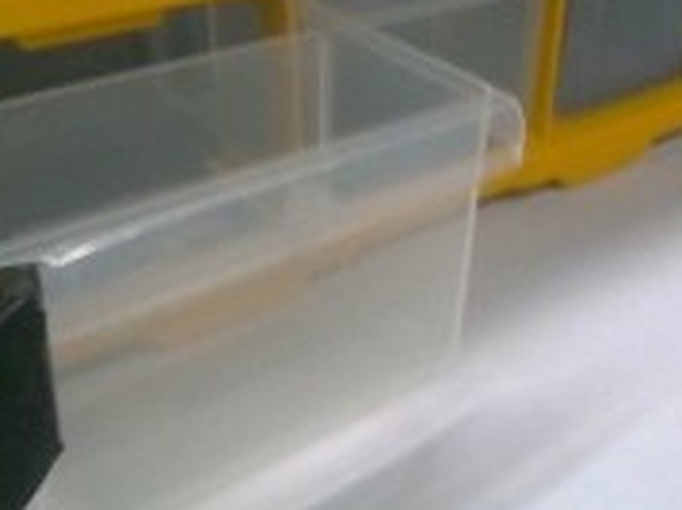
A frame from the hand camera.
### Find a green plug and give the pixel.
can't see any green plug

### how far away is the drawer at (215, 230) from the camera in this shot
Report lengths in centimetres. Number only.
14.6

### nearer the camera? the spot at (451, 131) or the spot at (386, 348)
spot at (451, 131)

